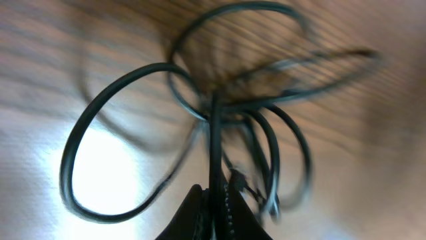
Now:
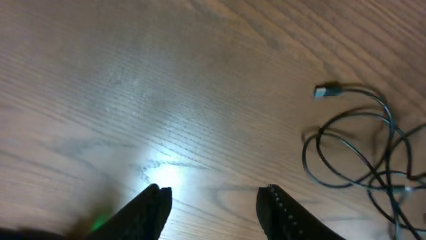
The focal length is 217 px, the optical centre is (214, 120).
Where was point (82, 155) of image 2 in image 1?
out of view
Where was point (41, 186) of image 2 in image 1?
out of view
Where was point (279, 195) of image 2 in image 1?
on the gripper
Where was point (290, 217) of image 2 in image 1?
on the gripper
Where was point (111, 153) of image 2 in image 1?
out of view
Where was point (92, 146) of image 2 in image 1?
out of view
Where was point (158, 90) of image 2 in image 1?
out of view
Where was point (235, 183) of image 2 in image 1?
out of view
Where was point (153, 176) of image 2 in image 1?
out of view
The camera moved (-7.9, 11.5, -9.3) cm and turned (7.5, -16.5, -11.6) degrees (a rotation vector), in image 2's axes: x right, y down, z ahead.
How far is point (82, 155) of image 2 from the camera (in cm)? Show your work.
Same point in image 1: out of view, so can't triangulate
Depth by eye ≈ 28.4 cm
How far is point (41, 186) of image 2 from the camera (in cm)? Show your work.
Same point in image 1: out of view, so can't triangulate
Depth by eye ≈ 29.5 cm
